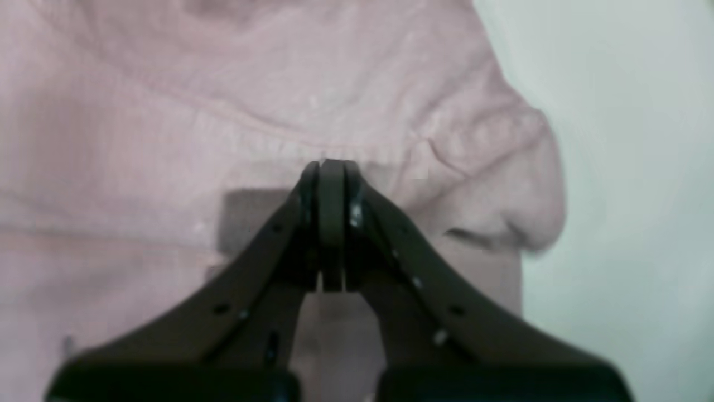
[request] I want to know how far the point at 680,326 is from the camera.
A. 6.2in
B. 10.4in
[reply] A
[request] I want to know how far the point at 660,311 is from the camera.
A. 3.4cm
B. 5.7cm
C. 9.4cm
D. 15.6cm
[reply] D
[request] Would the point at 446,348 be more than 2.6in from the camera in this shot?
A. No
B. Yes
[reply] A
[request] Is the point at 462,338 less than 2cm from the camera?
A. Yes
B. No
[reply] B
